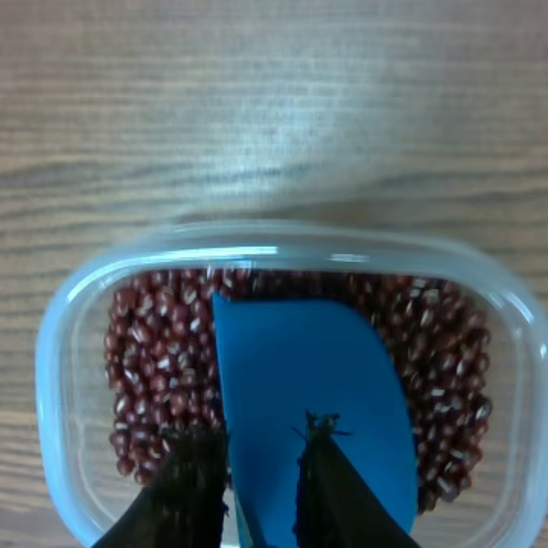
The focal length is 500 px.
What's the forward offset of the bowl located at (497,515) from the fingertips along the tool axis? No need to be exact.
0.04 metres.
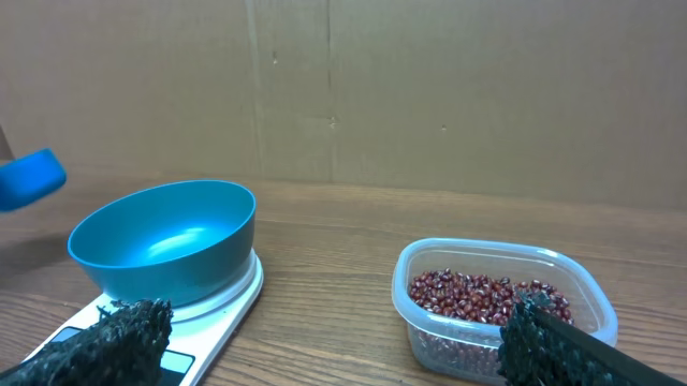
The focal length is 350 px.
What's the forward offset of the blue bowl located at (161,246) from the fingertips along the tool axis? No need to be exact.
0.26 metres.
